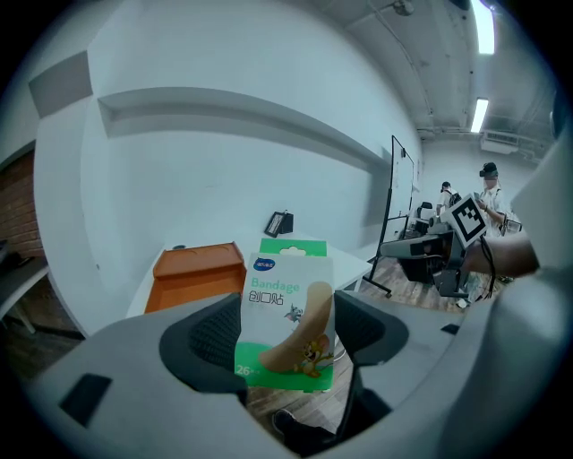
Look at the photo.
[request] In this picture, how far from the camera is the point at column 389, row 142? Give it in millimetres.
[reply] 1436
[request] Does this frame include the orange container? Answer yes or no.
[reply] Yes
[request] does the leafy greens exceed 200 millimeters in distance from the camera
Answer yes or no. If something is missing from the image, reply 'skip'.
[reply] skip
[request] Locate the package with one point. If something is missing from the image, reply 'skip'.
[reply] column 288, row 318
